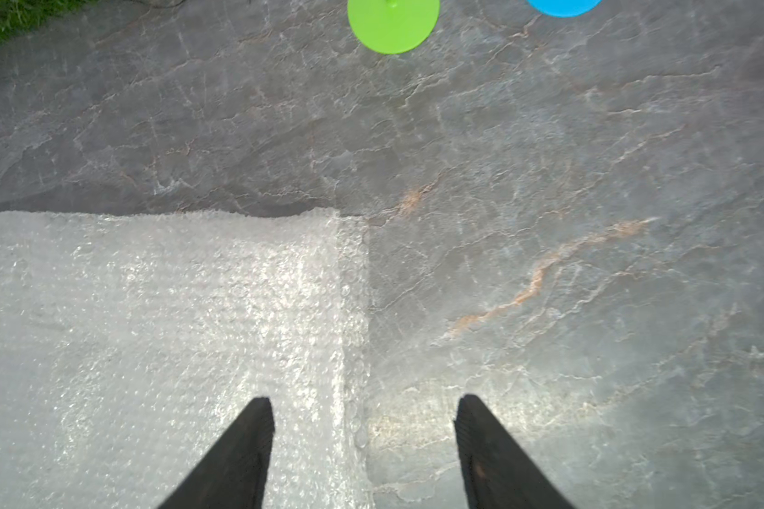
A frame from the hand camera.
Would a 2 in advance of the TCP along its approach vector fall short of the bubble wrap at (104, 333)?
yep
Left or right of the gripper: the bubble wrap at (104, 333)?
left
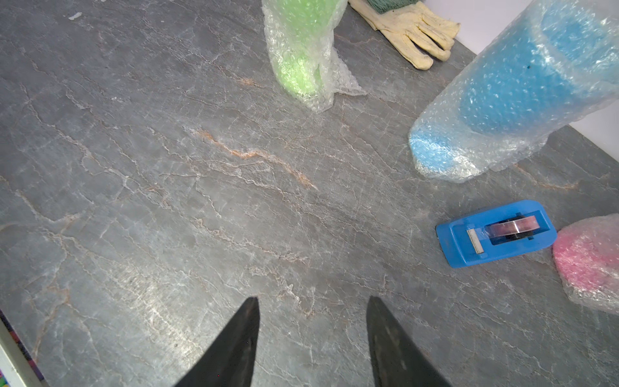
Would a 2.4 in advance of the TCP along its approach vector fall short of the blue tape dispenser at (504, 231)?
yep
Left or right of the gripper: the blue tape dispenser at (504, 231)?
right
